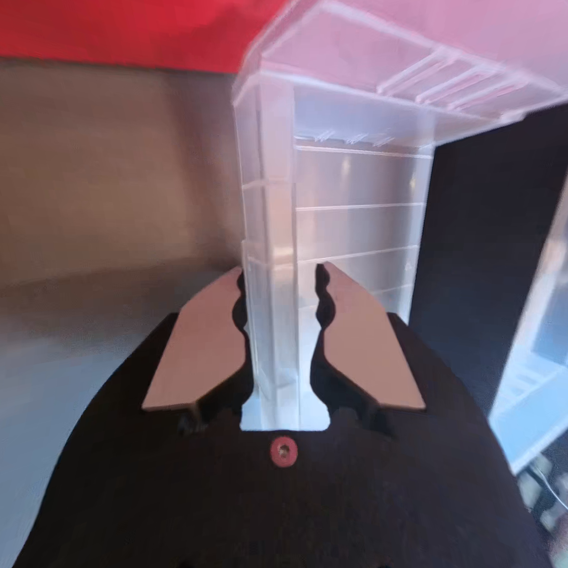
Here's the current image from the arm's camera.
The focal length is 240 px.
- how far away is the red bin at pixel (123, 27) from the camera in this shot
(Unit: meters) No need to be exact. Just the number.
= 0.08
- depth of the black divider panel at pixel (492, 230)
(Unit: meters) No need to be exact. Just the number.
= 0.15
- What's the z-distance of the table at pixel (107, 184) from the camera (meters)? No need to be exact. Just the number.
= 0.11
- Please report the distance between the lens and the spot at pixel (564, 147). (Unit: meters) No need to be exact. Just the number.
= 0.12
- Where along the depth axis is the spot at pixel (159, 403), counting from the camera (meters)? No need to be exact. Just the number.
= 0.06
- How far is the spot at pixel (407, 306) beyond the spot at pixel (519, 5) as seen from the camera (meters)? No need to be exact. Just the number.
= 0.16
